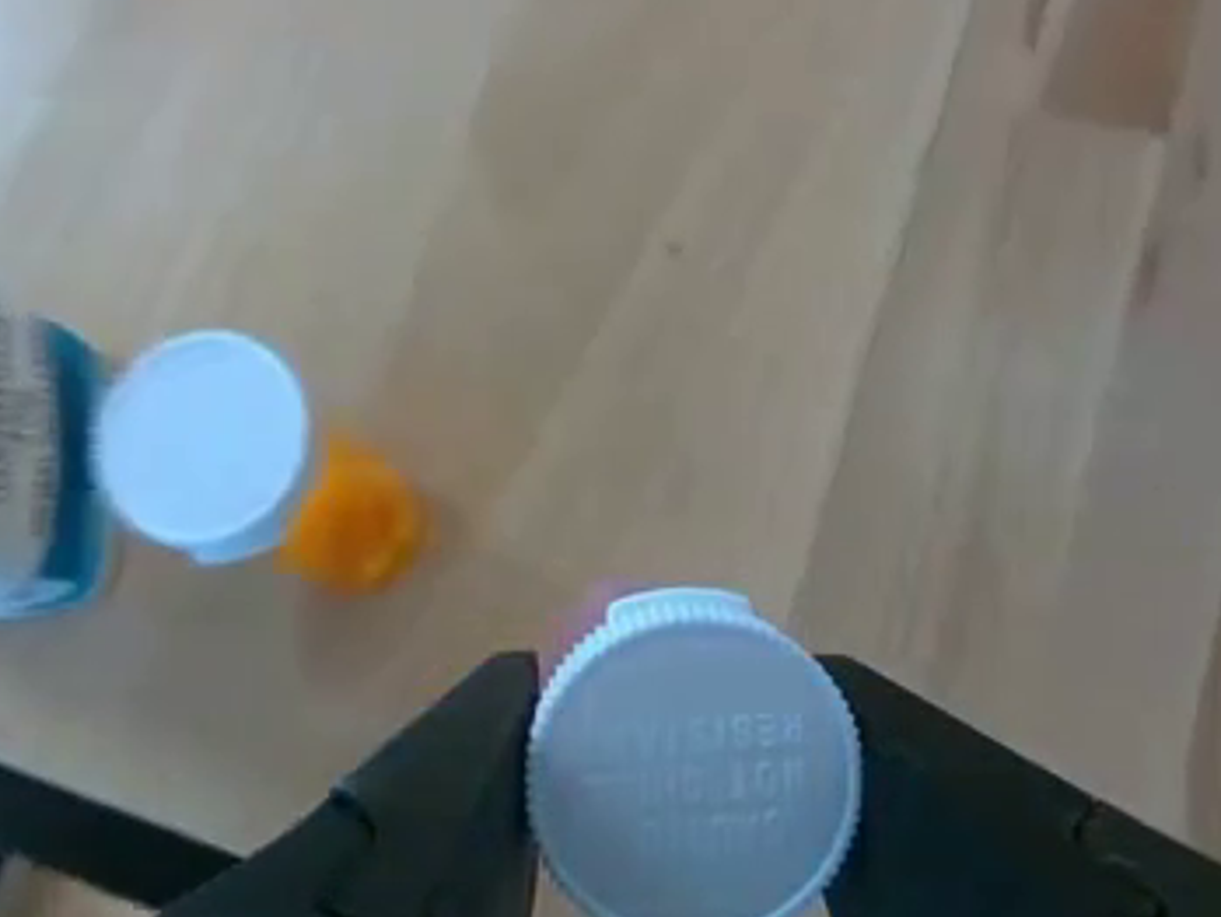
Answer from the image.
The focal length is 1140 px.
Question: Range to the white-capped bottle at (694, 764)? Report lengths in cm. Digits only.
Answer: 8.6

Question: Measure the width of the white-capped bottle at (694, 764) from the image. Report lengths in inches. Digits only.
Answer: 1.0

